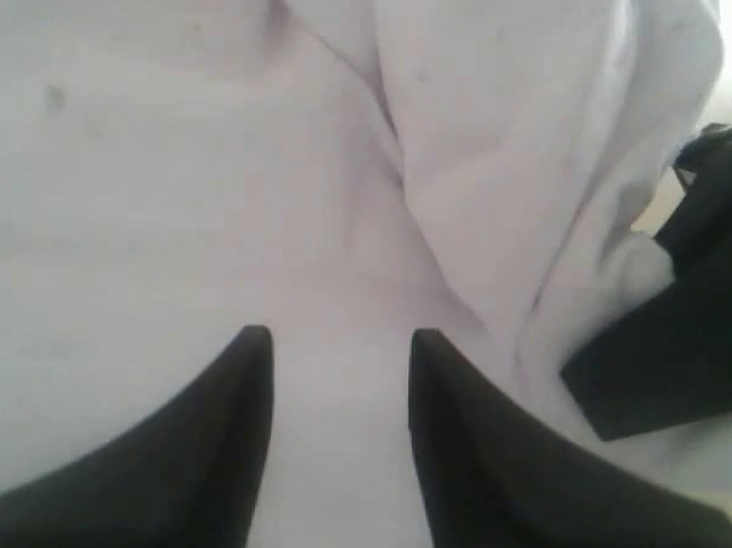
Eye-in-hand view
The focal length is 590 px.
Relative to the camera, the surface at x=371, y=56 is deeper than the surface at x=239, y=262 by 1.1 inches.
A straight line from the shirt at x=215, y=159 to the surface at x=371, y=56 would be 2.9 inches long.
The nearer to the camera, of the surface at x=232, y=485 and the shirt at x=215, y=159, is the surface at x=232, y=485.
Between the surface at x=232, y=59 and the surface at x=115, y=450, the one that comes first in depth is the surface at x=115, y=450.
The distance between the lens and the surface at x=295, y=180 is 8.0 inches.
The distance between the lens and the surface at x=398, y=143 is 8.7 inches.
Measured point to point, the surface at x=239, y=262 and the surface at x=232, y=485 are 4.5 inches apart.
